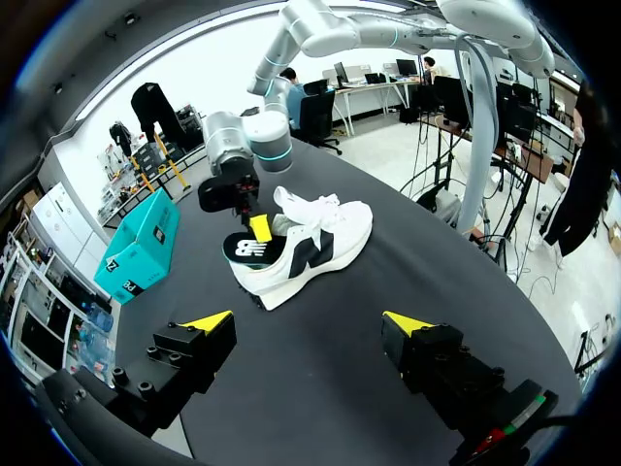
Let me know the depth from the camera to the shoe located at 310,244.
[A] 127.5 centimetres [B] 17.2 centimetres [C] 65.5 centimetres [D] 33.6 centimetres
[D] 33.6 centimetres
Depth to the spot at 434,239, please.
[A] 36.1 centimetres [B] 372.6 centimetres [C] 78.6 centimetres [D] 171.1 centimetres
[A] 36.1 centimetres
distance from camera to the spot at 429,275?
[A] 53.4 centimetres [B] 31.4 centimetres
[B] 31.4 centimetres
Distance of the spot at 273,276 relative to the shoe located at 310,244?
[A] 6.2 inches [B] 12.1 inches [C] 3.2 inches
[C] 3.2 inches
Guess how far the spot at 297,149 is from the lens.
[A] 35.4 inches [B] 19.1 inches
[A] 35.4 inches
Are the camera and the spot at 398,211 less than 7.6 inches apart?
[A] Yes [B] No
[B] No
